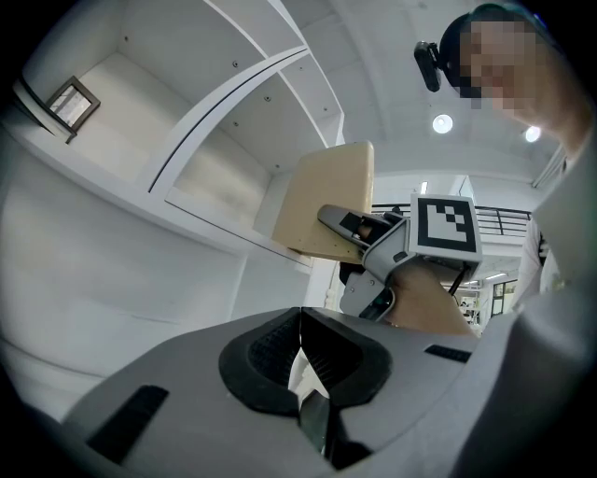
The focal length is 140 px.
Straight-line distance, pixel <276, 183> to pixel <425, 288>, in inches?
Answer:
18.8 inches.
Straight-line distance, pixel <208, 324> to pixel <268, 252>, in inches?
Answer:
13.7 inches.
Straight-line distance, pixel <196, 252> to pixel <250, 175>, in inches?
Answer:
11.2 inches.
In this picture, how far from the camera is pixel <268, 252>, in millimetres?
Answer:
191 millimetres.
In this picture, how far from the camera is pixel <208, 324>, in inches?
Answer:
12.9 inches.
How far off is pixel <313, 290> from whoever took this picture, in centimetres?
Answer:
83.7 centimetres.
